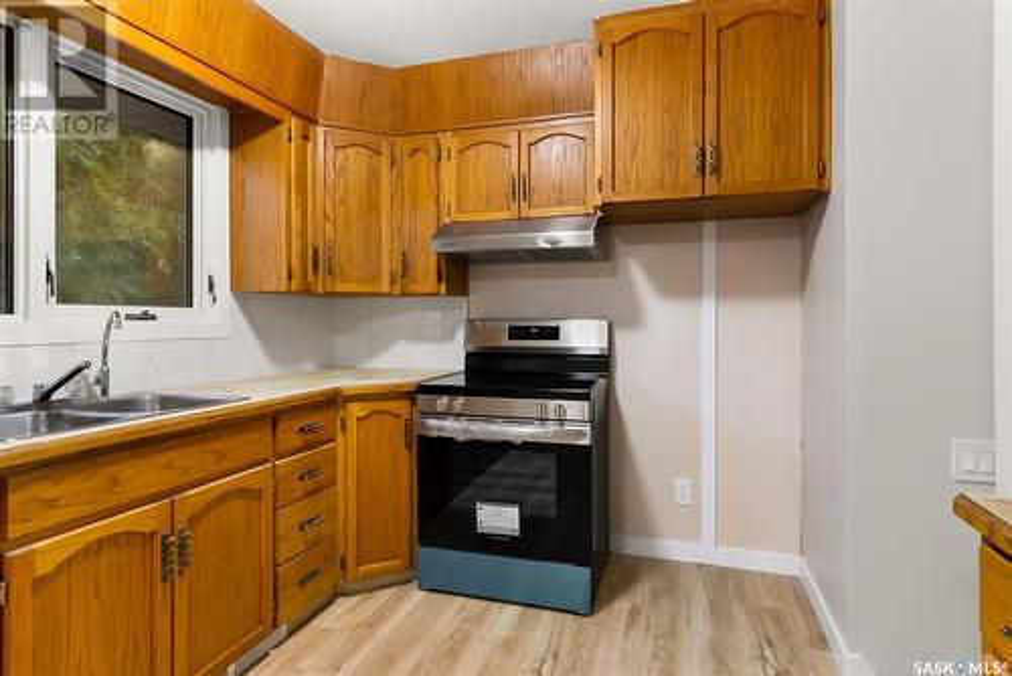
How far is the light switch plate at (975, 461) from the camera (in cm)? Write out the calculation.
Endpoints: (972, 439), (972, 483)
Real span: about 12.8 cm
Span in the image = 483 - 439 = 44 px
Focal length: about 550 px
Depth = focal length * real span / span in the image = 550 * 12.8 / 44 = 160.0 cm
